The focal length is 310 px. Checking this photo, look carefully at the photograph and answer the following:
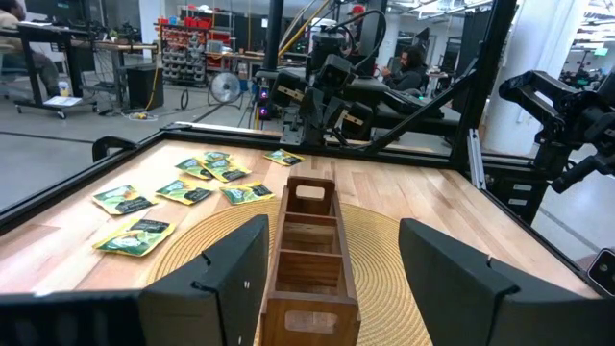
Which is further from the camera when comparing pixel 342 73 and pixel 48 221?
pixel 342 73

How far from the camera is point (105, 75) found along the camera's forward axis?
3485 millimetres

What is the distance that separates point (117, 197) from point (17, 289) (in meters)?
0.143

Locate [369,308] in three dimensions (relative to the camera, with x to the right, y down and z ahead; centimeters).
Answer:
(5.4, 12.1, 28.3)

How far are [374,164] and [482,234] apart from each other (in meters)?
0.245

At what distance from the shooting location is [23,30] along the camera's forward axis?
2770 mm

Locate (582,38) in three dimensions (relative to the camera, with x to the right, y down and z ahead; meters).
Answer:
(2.804, -1.409, 3.174)

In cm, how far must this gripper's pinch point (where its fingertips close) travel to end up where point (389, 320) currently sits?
20.6

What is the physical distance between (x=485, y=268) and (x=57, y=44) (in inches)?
157.67

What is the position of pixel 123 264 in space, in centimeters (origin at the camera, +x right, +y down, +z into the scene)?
(-17.9, 8.5, 29.6)

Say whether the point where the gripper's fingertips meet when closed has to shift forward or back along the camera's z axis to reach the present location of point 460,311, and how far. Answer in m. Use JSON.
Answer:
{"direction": "back", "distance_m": 0.038}

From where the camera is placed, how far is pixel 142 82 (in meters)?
3.174

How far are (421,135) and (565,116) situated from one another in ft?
0.968

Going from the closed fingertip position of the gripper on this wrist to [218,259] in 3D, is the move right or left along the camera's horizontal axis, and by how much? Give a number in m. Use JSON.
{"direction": "left", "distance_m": 0.031}

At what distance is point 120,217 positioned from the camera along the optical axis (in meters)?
0.357

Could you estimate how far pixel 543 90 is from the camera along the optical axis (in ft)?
2.369

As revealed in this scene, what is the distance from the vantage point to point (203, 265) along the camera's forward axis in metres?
0.069

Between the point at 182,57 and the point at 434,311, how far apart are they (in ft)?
13.401

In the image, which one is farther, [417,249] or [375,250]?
[375,250]

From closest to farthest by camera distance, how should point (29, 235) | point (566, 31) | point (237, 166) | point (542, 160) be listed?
point (29, 235) < point (237, 166) < point (542, 160) < point (566, 31)

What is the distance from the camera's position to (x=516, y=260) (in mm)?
390

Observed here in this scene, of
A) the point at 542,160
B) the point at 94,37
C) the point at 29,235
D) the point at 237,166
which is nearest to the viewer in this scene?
the point at 29,235

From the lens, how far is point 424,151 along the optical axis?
714 millimetres

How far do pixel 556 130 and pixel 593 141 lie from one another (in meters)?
0.082

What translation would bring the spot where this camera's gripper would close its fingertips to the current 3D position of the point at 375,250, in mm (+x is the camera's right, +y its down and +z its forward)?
(64, 66, 246)

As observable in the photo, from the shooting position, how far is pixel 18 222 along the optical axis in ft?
1.112
